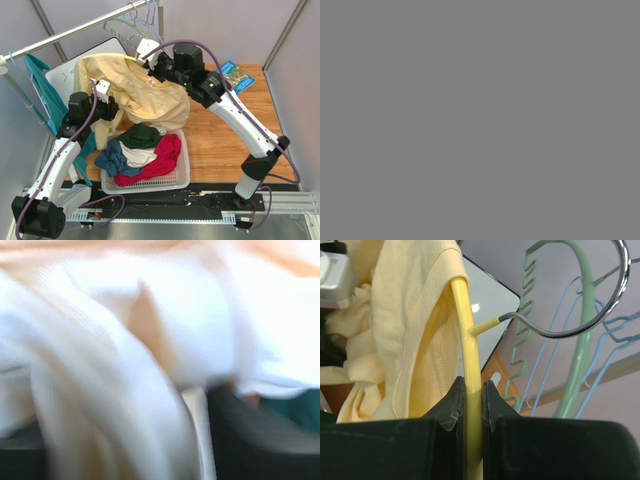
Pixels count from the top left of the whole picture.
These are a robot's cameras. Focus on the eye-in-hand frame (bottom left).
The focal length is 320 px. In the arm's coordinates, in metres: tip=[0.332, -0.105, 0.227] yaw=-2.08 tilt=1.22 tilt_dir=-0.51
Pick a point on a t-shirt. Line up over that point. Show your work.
T-shirt: pixel (122, 397)
Spot straight below the gripper: (159, 372)
Gap right in the image ≈ -0.011 m
Gap up in the image ≈ -0.019 m
Image right, in the arm's axes = (cos(yaw), sin(yaw)) = (cos(-2.08), sin(-2.08)) = (-0.487, -0.873)
Image up, in the arm's axes = (-sin(yaw), cos(yaw)) = (0.873, -0.487)
Move = gap right × image right + gap up × image up = -0.011 × (-0.487, -0.873) + (-0.019) × (0.873, -0.487) = (-0.011, 0.019) m
New position = tip + move = (0.332, -0.105) + (-0.011, 0.019) = (0.321, -0.086) m
Length of the move = √((-0.011)² + 0.019²) = 0.022 m
Already lined up (within 0.02 m)? 0.022 ≥ 0.02, so no
